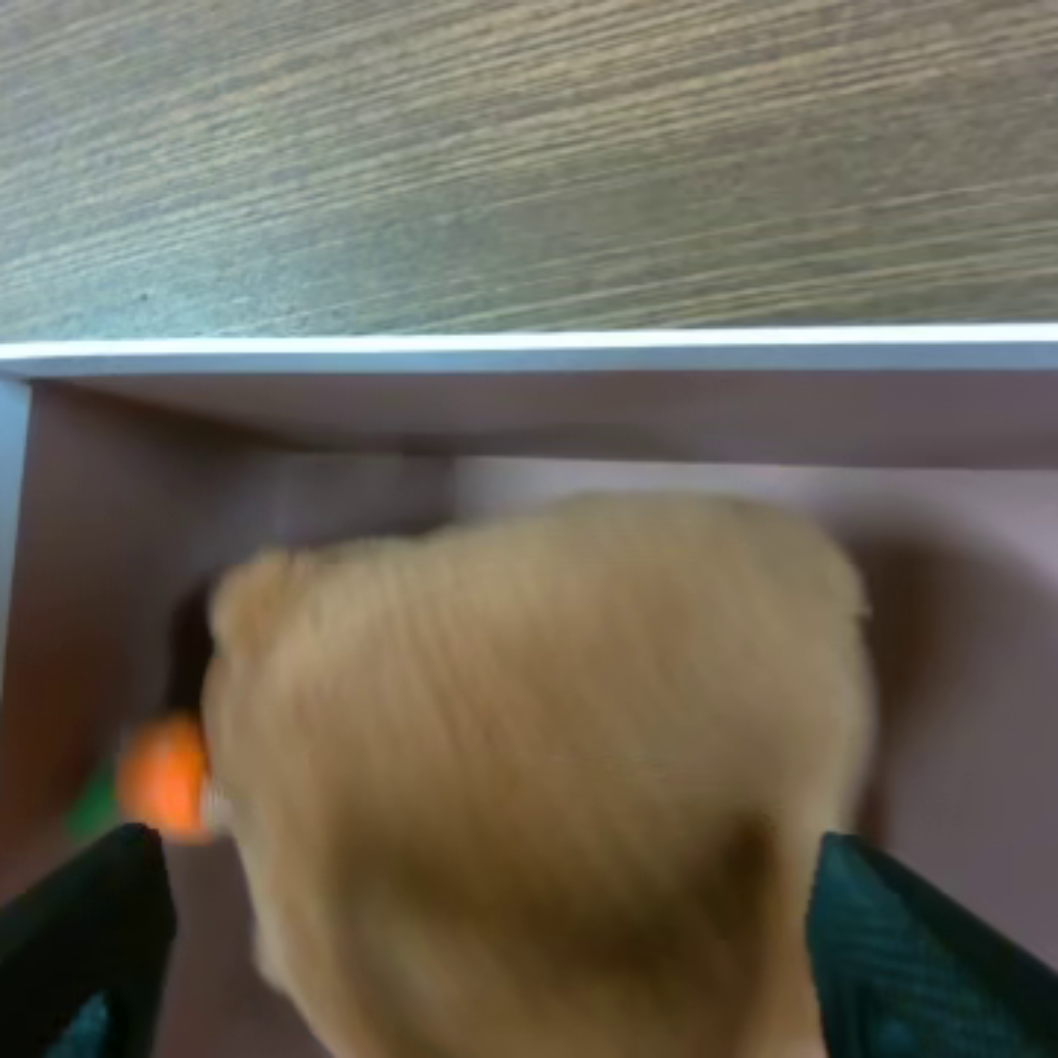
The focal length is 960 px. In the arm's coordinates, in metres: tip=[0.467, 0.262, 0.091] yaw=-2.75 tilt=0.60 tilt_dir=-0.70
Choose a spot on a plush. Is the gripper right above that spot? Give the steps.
Plush: pixel (539, 709)
Spot straight below the gripper: (541, 829)
Error right in the picture ~ -0.001 m
Error up in the picture ~ 0.014 m
Picture right, in the arm's axes = (cos(yaw), sin(yaw)) = (cos(-2.75), sin(-2.75)) = (-0.924, -0.382)
Picture up, in the arm's axes = (-sin(yaw), cos(yaw)) = (0.382, -0.924)
Move = error right * picture right + error up * picture up = -0.001 * (-0.924, -0.382) + 0.014 * (0.382, -0.924) = (0.006, -0.013) m
New position = tip + move = (0.467, 0.262) + (0.006, -0.013) = (0.473, 0.249) m
Distance to move = sqrt(0.006**2 + (-0.013)**2) = 0.014 m
Lined up (within 0.02 m)? 0.014 < 0.02, so yes
